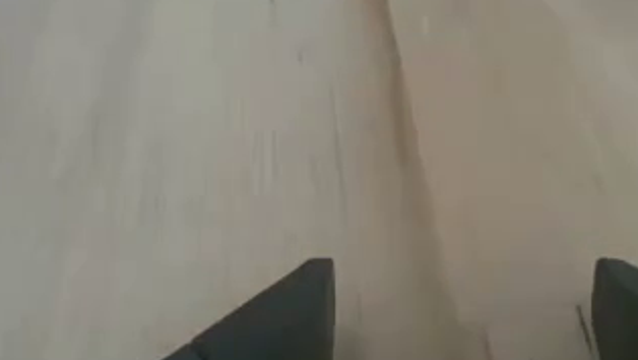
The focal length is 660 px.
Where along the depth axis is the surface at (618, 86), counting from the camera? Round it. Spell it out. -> fourteen centimetres
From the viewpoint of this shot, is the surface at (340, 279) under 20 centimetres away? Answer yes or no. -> yes
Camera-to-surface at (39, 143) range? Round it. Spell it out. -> seventeen centimetres
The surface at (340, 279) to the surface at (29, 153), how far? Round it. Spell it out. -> eight centimetres
